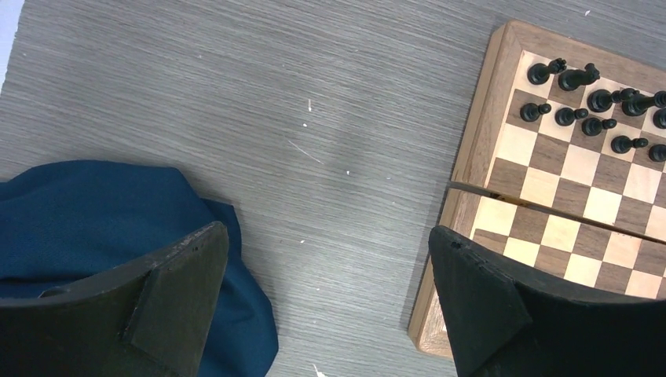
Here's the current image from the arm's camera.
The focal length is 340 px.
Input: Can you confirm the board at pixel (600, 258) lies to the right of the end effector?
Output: yes
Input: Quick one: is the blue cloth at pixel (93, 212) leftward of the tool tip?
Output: yes
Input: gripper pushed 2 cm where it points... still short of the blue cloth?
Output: yes
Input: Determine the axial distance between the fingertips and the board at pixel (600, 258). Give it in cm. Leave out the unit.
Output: 6.1
